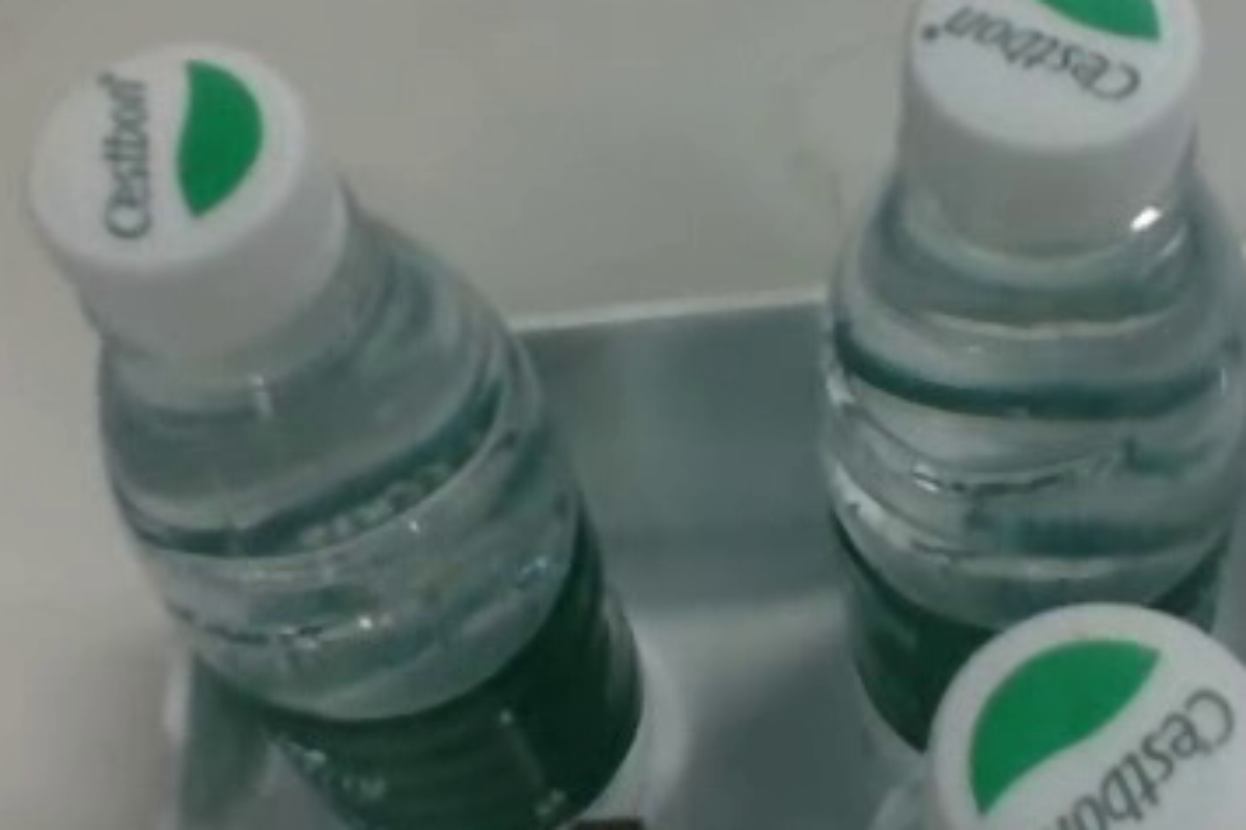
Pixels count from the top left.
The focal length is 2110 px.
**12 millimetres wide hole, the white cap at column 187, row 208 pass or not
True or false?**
False

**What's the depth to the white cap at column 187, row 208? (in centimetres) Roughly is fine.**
Around 23 centimetres.

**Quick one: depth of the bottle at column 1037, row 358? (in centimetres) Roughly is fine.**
25 centimetres from the camera.

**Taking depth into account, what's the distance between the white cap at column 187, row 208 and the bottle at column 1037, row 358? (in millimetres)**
The distance is about 100 millimetres.

